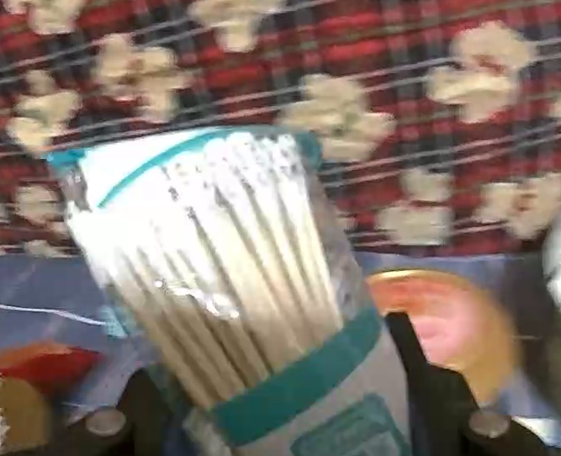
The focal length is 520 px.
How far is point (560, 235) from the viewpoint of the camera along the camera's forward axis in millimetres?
301

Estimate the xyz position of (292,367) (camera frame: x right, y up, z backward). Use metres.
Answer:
(0.002, -0.023, -0.083)

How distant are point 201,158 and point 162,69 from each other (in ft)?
0.966

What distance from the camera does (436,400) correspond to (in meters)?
0.091

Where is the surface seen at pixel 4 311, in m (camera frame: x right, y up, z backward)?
(-0.259, -0.082, -0.432)

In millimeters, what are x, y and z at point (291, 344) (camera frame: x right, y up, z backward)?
(2, -19, -84)

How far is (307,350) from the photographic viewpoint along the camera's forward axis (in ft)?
0.276

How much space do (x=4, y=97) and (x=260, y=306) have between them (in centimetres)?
41.1

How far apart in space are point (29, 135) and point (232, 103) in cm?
19.2

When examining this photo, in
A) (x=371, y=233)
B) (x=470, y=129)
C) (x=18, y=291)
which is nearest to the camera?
(x=470, y=129)

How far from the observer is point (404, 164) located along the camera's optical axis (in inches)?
14.82

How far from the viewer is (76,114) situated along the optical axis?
0.393 metres

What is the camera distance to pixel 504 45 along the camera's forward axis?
31.1cm

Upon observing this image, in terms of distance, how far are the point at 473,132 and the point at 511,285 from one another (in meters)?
0.121

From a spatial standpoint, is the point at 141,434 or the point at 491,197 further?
the point at 491,197

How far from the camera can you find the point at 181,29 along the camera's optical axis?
33.8cm

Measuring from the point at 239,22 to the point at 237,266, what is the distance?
11.17 inches

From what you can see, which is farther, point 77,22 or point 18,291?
point 18,291

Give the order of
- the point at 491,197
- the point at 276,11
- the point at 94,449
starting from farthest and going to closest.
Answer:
the point at 491,197, the point at 276,11, the point at 94,449

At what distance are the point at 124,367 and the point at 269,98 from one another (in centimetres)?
22.0

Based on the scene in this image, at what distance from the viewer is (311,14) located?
1.052 ft

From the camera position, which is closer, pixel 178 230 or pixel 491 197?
pixel 178 230

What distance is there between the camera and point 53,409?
0.315 metres
